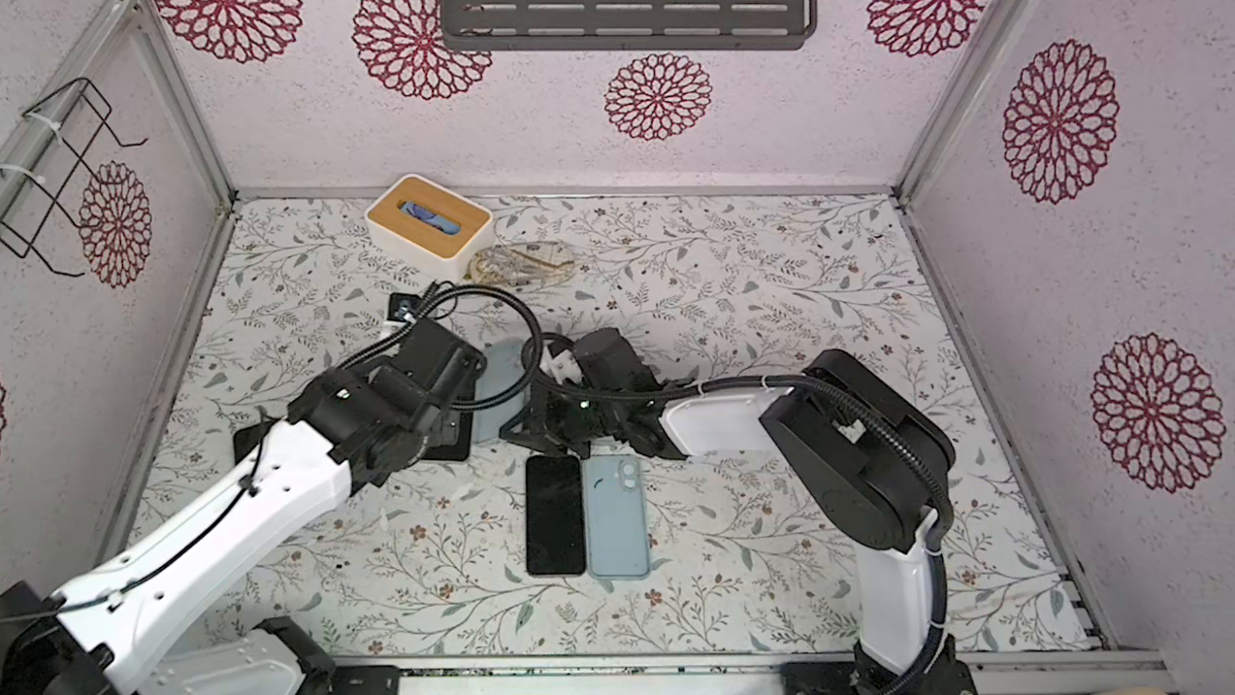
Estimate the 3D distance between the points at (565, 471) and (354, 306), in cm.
40.9
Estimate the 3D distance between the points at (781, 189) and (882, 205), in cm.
16.7
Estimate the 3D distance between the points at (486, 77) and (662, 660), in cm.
81.7
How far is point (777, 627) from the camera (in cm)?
81.2
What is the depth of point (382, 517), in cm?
88.7
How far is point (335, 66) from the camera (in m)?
1.09
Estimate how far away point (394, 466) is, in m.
0.57
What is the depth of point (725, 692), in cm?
77.8
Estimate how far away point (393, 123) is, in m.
1.17
